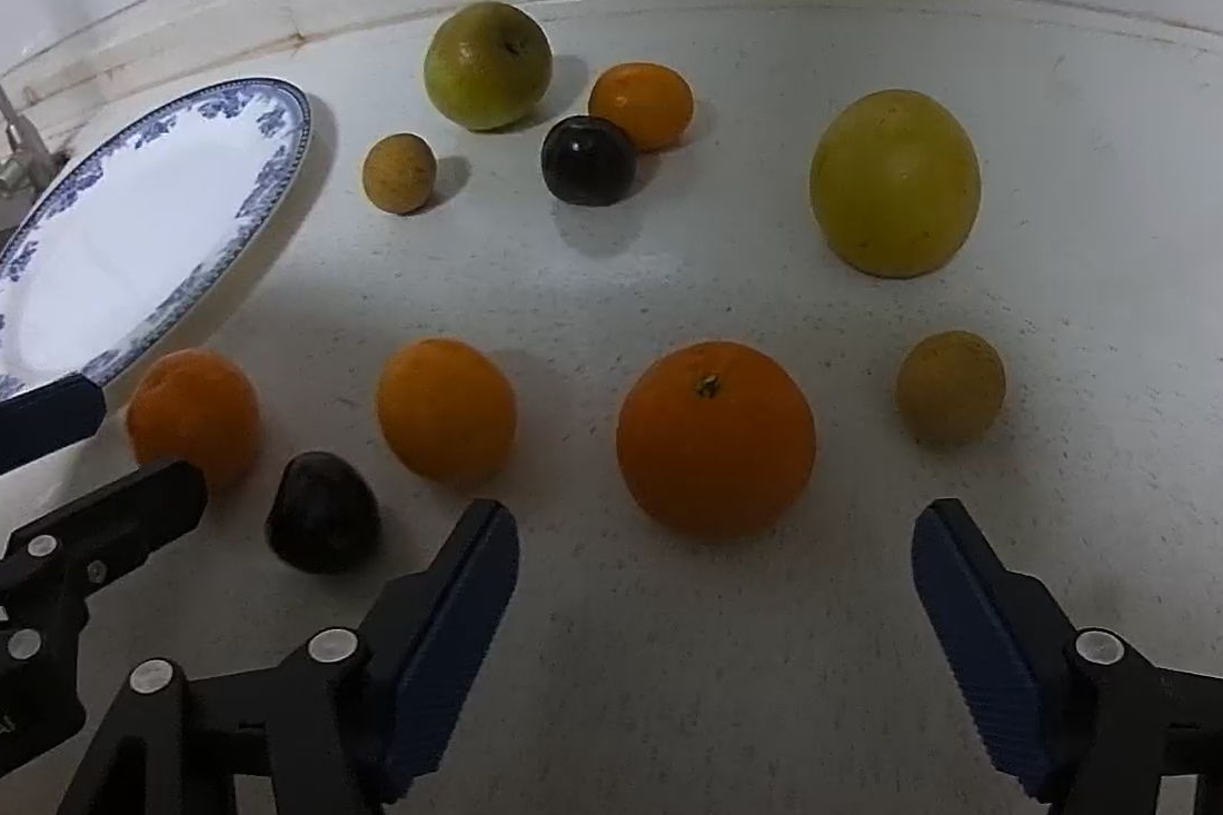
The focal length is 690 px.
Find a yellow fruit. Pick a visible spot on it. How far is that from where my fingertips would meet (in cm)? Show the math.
Where the fingertips would meet: pixel (719, 511), depth ≈ 12.9 cm
Yellow fruit: pixel (893, 170), depth ≈ 16.5 cm
Ahead = object depth − fingertip depth = 16.5 − 12.9 = 3.6 cm
Right of the fingertips ≈ 4.4 cm
Down from the fingertips ≈ -7.4 cm
Total distance = √(ahead² + right² + down²) = √(3.6² + 4.4² + (-7.4)²) = 9.3 cm
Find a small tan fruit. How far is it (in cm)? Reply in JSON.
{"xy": [955, 377], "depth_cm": 14.5}
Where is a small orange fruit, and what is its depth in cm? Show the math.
Location: (714, 427)
Opposite edges: (617, 456), (812, 423)
Size in pixels = √((812 − 617)² + (456 − 423)²) = 198 px
Physical size ≈ 3.9 cm
Depth = focal length × physical size / size in pixels = 690 × 3.9 / 198 = 13.6 cm
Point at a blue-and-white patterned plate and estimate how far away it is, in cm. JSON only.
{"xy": [158, 211], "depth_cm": 23.2}
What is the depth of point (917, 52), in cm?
27.9
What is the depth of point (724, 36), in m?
0.29
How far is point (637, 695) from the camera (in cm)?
12.2
